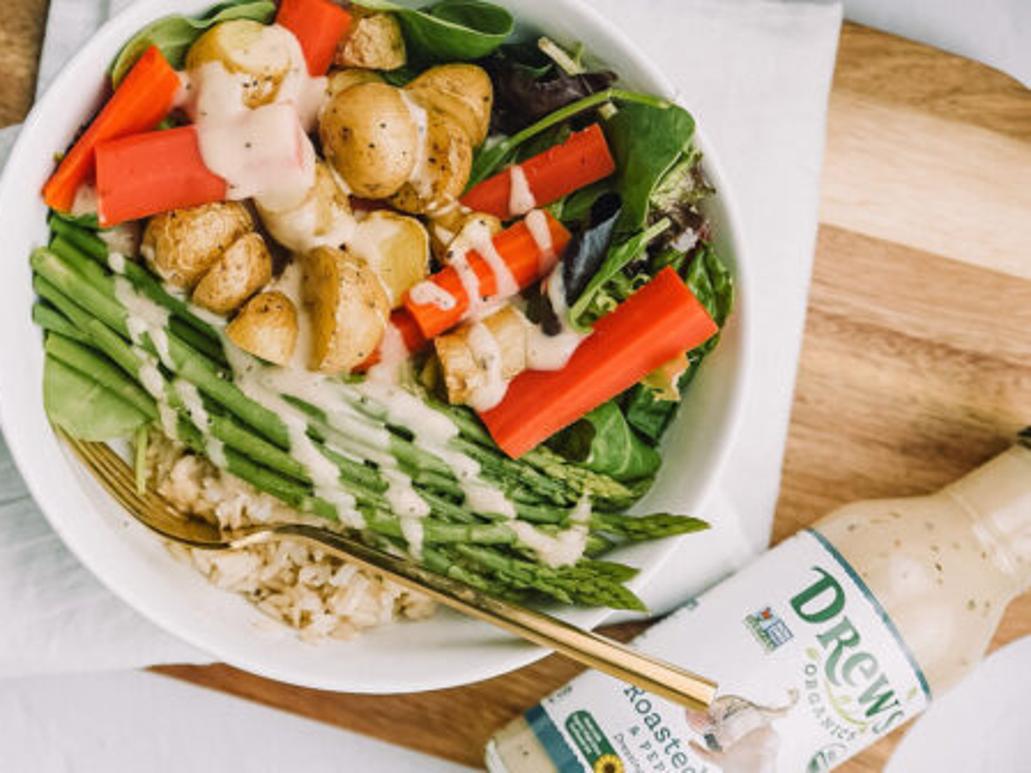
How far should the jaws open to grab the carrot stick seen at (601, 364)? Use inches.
0.7 inches
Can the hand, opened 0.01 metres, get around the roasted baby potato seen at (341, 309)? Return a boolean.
false
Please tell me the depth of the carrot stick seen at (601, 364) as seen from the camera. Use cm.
45.1 centimetres
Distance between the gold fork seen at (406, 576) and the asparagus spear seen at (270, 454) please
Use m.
0.052 metres
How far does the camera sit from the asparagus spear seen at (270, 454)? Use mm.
451 millimetres
